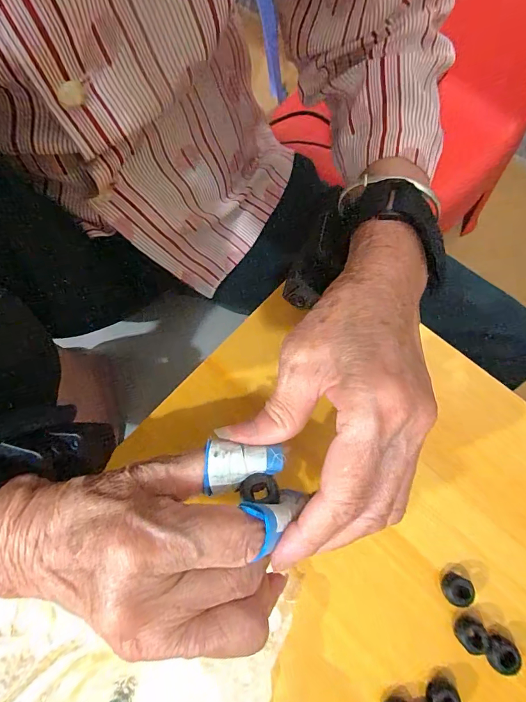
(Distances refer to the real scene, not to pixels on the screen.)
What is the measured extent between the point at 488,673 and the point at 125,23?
38.8 centimetres

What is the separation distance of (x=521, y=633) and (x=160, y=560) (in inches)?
9.05

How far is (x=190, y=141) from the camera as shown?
260mm

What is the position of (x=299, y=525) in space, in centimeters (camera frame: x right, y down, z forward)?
(1.5, 6.9, 14.5)

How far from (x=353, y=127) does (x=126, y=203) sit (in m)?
0.157

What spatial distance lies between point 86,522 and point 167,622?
0.161ft

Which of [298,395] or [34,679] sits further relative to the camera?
[34,679]

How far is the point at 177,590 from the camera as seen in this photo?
13.4cm

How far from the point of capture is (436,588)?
0.741ft

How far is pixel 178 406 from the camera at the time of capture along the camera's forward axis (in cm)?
27.1

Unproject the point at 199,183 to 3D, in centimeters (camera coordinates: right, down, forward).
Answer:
(-5.0, -13.0, 28.4)

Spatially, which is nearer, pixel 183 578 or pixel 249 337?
pixel 183 578

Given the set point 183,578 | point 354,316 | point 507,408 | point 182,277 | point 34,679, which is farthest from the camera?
point 182,277

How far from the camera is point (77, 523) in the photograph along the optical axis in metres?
0.149

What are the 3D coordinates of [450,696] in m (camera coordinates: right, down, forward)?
(0.103, 0.190, 0.201)

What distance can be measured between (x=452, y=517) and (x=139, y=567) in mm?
204

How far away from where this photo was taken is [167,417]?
0.267m

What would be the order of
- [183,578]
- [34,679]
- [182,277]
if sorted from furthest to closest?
[182,277]
[34,679]
[183,578]

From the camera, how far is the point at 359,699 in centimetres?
20.9

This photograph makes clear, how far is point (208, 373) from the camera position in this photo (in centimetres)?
28.1

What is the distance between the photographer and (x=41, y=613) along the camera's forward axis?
0.230m

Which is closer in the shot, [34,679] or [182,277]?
[34,679]

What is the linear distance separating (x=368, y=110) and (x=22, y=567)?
29.4 centimetres
